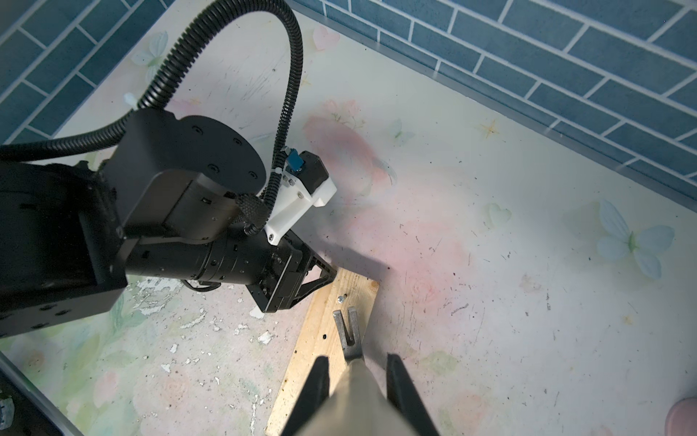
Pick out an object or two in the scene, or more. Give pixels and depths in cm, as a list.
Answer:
- nail [341,298]: 27.3 cm

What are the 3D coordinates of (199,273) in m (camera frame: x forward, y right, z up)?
(0.188, -0.117, -0.034)

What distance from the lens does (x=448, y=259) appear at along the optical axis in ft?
1.20

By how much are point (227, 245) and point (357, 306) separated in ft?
0.60

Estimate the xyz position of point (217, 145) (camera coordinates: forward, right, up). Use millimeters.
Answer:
(149, -82, 46)

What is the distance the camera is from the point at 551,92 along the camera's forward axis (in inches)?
14.81

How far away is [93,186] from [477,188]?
0.43 m

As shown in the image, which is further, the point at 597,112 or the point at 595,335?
the point at 597,112

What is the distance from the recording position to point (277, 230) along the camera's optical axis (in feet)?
0.71

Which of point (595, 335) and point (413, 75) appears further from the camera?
point (413, 75)

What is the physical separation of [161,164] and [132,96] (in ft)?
1.57

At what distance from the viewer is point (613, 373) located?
0.32m

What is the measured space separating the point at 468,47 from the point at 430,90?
76mm

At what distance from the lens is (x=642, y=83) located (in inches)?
12.20

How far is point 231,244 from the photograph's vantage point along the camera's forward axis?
7.77 inches

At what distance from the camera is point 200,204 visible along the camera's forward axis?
0.14 meters

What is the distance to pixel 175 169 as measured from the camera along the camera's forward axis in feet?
0.42

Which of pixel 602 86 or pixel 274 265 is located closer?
pixel 274 265
